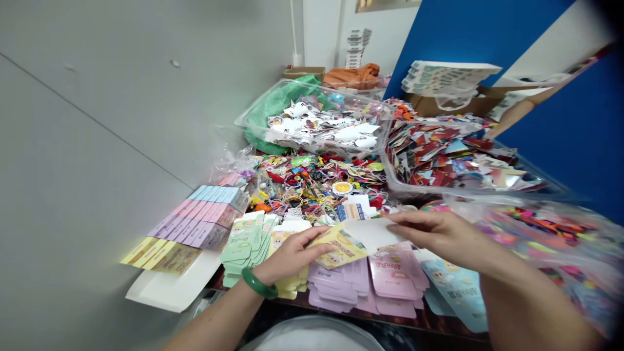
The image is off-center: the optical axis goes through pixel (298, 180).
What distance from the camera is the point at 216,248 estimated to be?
0.370 metres

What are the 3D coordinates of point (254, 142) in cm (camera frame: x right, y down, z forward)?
(-18.0, -20.6, 63.0)

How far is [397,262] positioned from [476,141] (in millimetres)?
569

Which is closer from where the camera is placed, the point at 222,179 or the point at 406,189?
the point at 406,189

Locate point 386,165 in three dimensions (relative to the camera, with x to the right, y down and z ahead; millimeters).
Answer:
(245, -53, 423)

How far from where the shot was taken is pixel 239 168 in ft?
1.719

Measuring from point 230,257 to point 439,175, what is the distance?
1.871 feet

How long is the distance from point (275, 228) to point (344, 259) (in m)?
0.177

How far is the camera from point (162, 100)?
3.529 ft

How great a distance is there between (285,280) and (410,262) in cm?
24.5

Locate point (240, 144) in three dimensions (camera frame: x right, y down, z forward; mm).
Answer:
(-238, -195, 631)

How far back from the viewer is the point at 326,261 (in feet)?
0.866

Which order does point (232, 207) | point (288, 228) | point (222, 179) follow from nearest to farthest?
point (288, 228) < point (232, 207) < point (222, 179)

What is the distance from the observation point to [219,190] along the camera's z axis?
43.8 cm

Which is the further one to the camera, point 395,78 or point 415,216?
point 395,78

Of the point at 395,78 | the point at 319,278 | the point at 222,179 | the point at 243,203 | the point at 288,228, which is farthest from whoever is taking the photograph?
the point at 395,78

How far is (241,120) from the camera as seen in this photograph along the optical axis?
46.6cm

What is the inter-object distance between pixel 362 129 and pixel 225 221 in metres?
0.548

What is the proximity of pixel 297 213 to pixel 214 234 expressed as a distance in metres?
0.203

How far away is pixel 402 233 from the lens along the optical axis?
0.201 meters

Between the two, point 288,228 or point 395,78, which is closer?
point 288,228

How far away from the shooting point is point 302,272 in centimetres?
30.0

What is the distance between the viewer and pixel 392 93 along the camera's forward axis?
991mm
